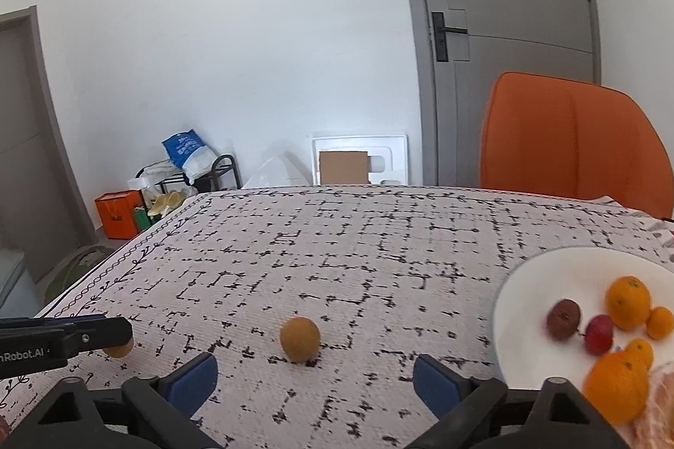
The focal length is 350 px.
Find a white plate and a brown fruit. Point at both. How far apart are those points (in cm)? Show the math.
White plate: at (577, 274), depth ≈ 19.6 cm
Brown fruit: at (298, 335), depth ≈ 20.9 cm
Offset across the image ≈ 20.1 cm
Depth offset = 20.9 - 19.6 = 1.3 cm
Total distance = √(offset across the image² + depth offset²) = √(20.1² + 1.3²) = 20.1 cm
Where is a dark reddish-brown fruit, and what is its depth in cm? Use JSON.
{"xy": [561, 323], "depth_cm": 17.1}
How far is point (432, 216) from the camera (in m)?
0.342
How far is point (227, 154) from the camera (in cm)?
175.6
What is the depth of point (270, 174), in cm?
161.5
